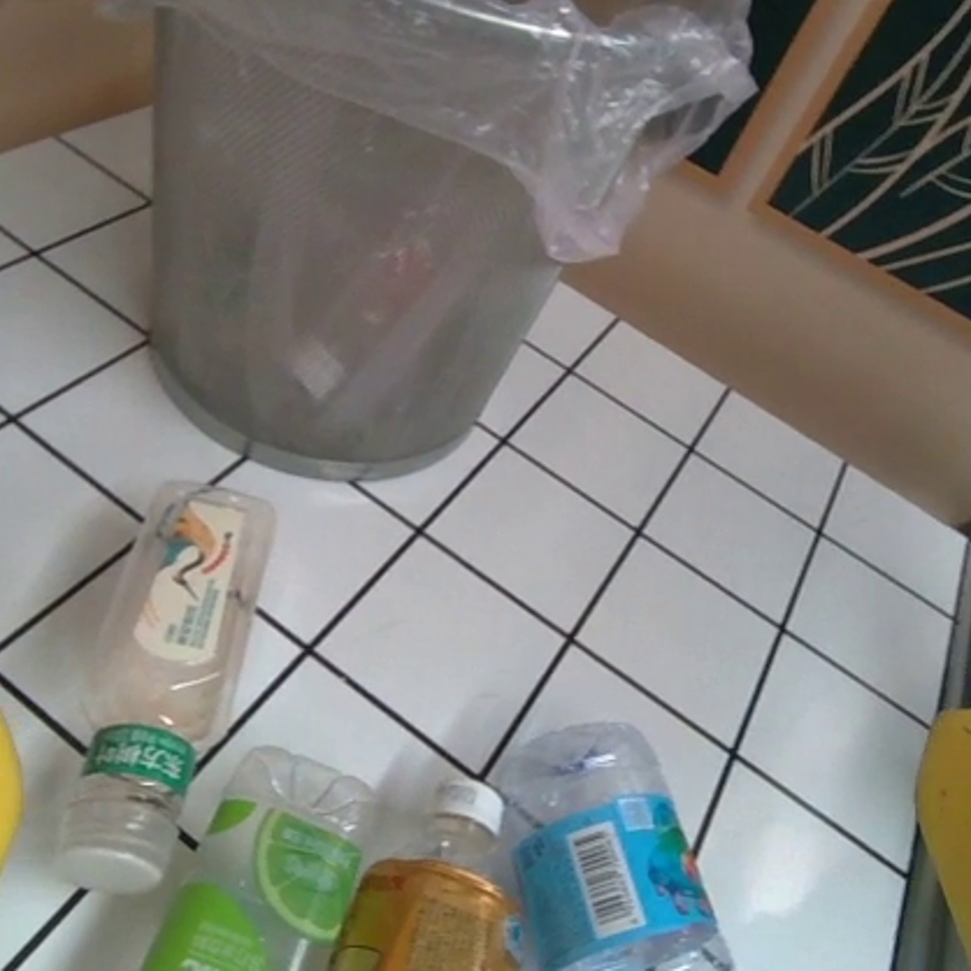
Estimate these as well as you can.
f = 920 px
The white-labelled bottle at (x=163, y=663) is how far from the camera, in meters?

In this image, the depth of the white-labelled bottle at (x=163, y=663) is roughly 0.353 m.

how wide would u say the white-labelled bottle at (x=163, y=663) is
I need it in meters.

In reality, the white-labelled bottle at (x=163, y=663) is 0.059 m wide.

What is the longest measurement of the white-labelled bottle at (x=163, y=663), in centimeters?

Based on the photo, the length of the white-labelled bottle at (x=163, y=663) is estimated at 16.2 cm.

